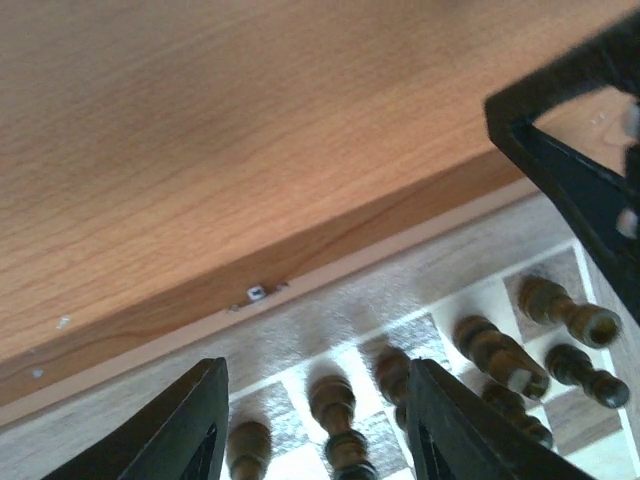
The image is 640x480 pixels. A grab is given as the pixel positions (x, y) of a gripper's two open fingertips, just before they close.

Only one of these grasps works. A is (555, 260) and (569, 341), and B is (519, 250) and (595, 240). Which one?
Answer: A

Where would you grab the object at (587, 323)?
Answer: [[546, 340], [561, 268]]

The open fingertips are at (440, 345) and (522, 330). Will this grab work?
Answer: Yes

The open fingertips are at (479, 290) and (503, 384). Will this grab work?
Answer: Yes

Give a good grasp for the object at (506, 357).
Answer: [[481, 297], [482, 386]]

